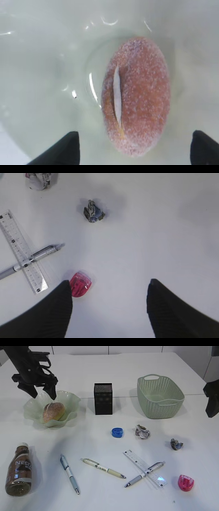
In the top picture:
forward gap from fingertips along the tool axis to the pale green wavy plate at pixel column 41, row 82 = 8 cm
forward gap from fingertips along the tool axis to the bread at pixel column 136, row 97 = 5 cm
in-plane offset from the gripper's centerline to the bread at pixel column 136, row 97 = 0 cm right; 1 cm up
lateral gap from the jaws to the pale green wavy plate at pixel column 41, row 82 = 9 cm left
